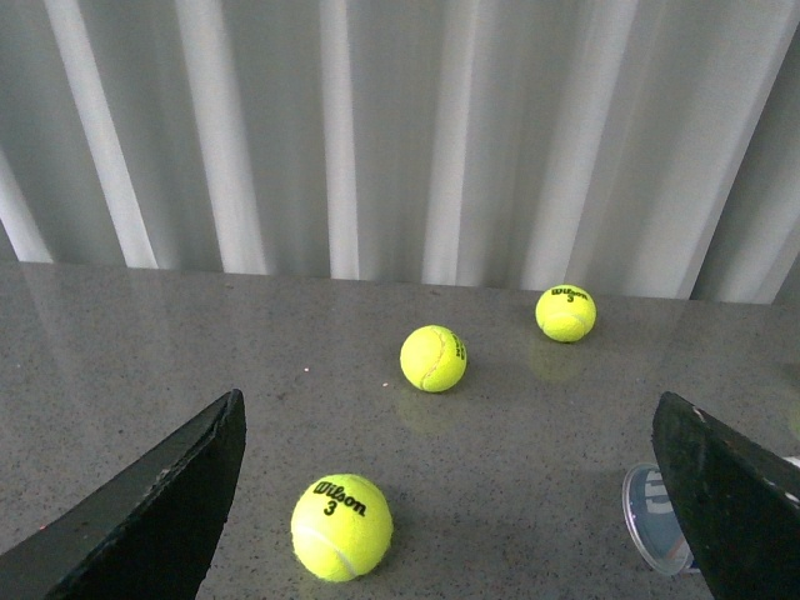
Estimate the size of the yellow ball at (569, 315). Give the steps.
Real size ≈ 6.5 cm
Opposite edges: (540, 300), (591, 326)
Size in pixels = √((591 − 540)² + (326 − 300)²) = 57 px
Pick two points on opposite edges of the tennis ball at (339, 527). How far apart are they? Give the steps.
Real size ≈ 6.7 cm
Opposite edges: (291, 527), (393, 527)
Size in pixels = 393 − 291 = 102 px
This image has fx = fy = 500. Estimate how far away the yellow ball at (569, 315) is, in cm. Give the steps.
Distance = focal length × real size ÷ size in pixels = 500 × 6.5 ÷ 57 = 57.0 cm
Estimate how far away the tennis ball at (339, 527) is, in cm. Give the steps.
Distance = focal length × real size ÷ size in pixels = 500 × 6.7 ÷ 102 = 32.8 cm
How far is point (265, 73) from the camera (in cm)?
58.6
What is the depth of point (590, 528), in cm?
38.6
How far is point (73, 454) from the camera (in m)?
0.422
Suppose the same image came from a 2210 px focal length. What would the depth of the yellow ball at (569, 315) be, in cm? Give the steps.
Distance = focal length × real size ÷ size in pixels = 2210 × 6.5 ÷ 57 = 252.0 cm
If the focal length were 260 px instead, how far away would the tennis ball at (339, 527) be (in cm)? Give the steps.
Distance = focal length × real size ÷ size in pixels = 260 × 6.7 ÷ 102 = 17.1 cm
